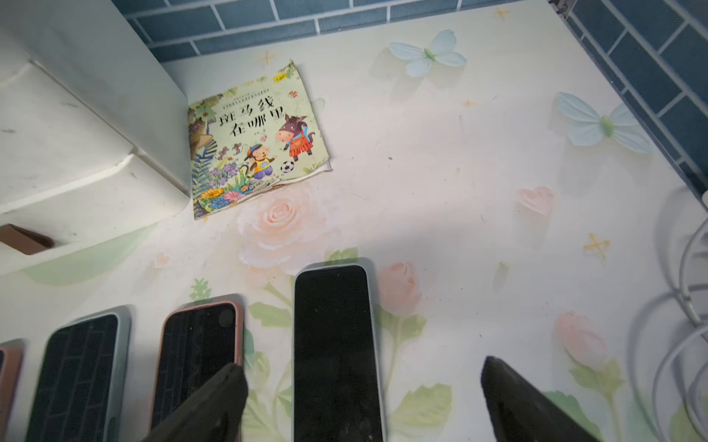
Say how far the spot at pixel x=161, y=241 is from the spot at pixel x=520, y=157. [cm]
=> 43.3
Who's closer to the camera, the spot at pixel x=392, y=274 or the spot at pixel x=520, y=157?
=> spot at pixel x=392, y=274
Compute the depth of the spot at pixel x=462, y=417 in camera coordinates. [cm]
=> 20.1
Which object, the spot at pixel x=648, y=413 or the spot at pixel x=161, y=241, has more distance to the camera?
=> spot at pixel x=161, y=241
Compute the depth of the spot at pixel x=631, y=185 in camera coordinates. [cm]
=> 27.0
camera to the spot at pixel x=380, y=246 distance pls
[cm]
=> 26.4
